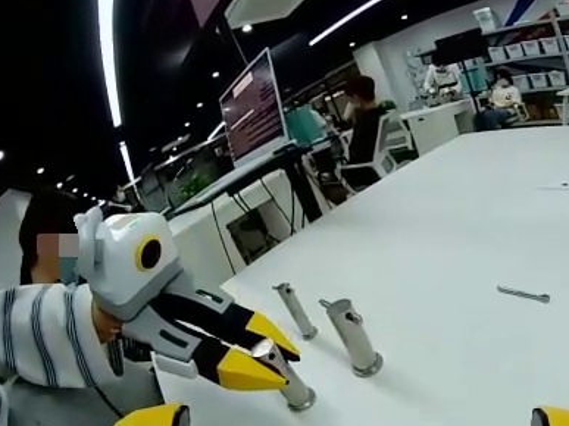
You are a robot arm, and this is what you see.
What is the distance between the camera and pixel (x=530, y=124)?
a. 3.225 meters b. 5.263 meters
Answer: a. 3.225 meters
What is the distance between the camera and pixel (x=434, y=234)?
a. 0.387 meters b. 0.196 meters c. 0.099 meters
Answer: a. 0.387 meters
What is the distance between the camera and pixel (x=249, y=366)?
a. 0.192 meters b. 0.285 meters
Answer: a. 0.192 meters
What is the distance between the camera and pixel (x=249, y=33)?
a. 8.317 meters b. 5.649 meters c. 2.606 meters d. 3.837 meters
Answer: d. 3.837 meters
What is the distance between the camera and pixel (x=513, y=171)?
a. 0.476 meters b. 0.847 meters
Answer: a. 0.476 meters
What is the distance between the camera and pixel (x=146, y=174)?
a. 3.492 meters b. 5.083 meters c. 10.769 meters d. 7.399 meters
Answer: b. 5.083 meters
